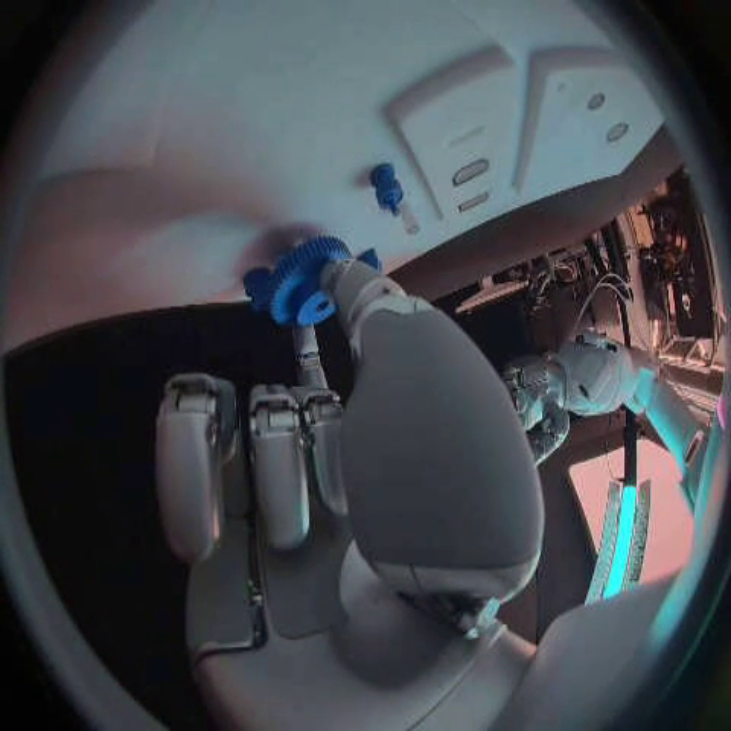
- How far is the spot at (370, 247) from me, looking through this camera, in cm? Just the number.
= 16
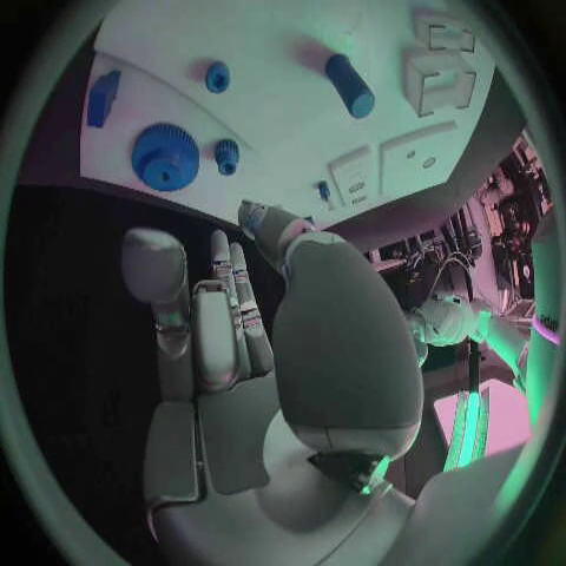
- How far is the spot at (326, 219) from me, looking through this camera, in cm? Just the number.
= 29
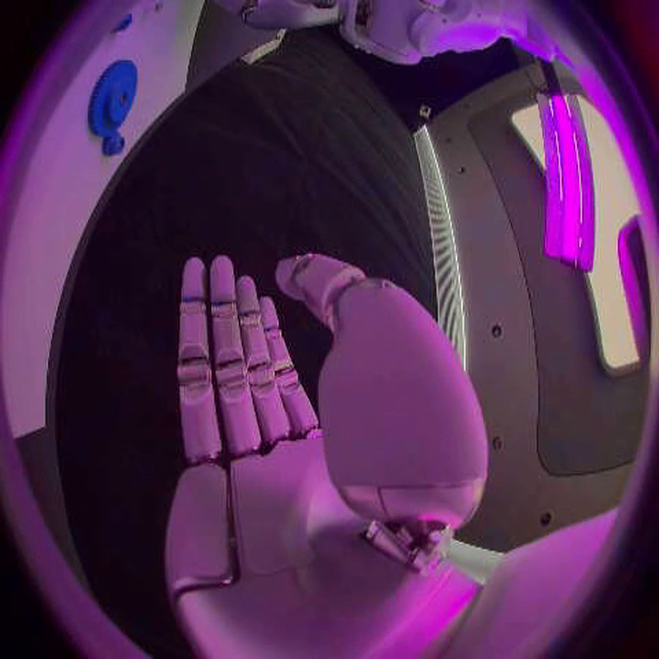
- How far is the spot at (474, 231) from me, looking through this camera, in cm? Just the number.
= 130
